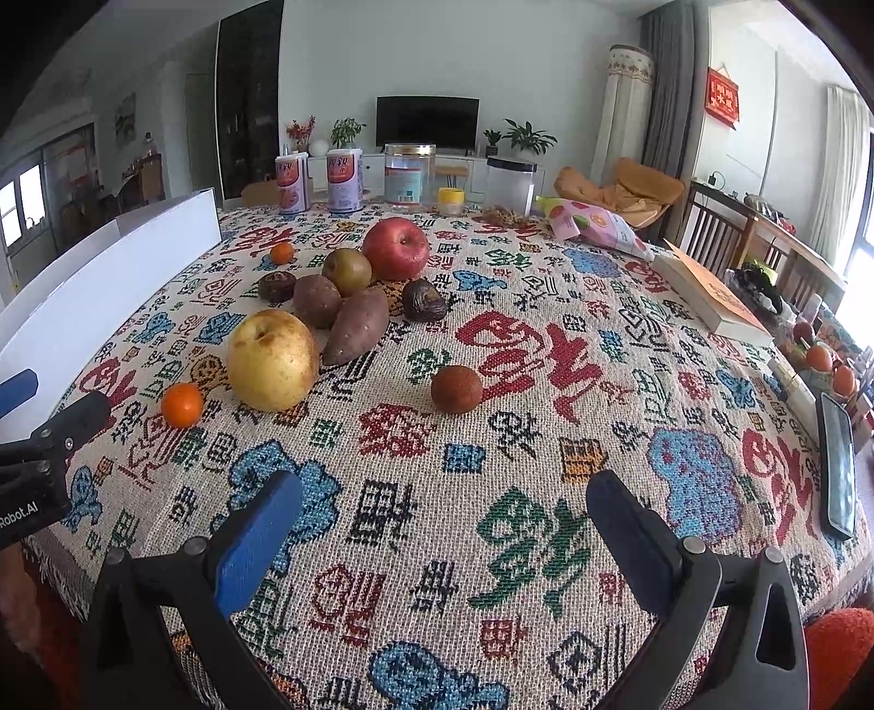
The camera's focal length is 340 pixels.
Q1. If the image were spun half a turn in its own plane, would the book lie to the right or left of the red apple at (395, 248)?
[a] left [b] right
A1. a

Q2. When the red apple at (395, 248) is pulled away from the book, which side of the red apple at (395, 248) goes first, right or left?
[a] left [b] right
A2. a

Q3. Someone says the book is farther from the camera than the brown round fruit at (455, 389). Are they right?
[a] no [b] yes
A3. b

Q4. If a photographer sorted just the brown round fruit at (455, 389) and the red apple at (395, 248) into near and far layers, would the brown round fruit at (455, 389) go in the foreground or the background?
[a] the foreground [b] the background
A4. a

